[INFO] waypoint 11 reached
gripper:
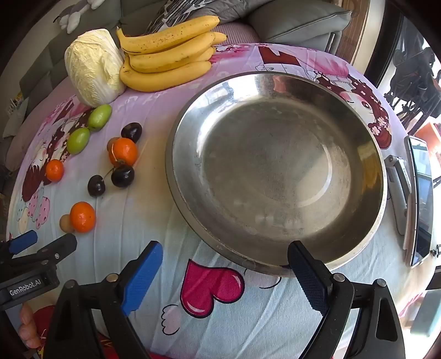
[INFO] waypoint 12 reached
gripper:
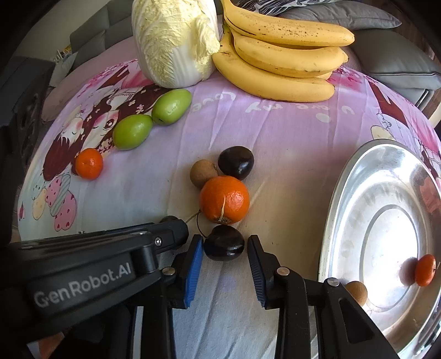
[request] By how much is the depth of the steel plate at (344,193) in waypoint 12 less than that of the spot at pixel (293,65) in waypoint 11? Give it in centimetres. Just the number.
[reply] 14.3
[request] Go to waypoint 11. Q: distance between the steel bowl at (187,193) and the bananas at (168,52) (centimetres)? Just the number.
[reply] 24.9
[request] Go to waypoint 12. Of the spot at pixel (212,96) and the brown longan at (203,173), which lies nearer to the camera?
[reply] brown longan at (203,173)
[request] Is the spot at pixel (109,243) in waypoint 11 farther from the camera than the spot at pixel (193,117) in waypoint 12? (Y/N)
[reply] N
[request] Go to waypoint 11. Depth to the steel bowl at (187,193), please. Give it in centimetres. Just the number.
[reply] 14.1
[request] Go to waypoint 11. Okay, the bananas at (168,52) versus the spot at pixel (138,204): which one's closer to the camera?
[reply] spot at pixel (138,204)
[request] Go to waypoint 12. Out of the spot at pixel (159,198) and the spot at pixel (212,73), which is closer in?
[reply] spot at pixel (159,198)
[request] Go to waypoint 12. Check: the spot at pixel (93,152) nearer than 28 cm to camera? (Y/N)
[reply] Y
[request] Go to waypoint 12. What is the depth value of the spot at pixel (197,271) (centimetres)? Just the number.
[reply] 9.5
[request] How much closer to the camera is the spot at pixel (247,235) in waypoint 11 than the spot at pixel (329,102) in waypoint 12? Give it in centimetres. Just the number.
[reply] 3.0
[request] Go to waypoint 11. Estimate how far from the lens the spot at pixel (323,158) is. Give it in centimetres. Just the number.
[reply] 16.9
